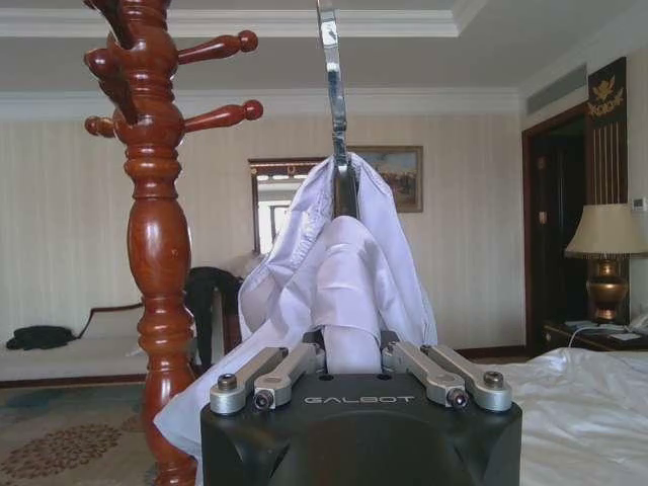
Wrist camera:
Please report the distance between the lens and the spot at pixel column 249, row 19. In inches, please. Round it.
The camera is 100 inches from the spot at pixel column 249, row 19.
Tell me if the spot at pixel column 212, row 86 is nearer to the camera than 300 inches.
yes
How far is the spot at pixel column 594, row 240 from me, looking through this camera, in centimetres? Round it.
238 centimetres, roughly.
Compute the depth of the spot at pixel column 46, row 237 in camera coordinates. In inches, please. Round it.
Close to 136 inches.
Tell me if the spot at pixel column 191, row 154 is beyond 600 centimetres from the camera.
no
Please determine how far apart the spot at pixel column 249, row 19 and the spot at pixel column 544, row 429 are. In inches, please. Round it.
About 106 inches.
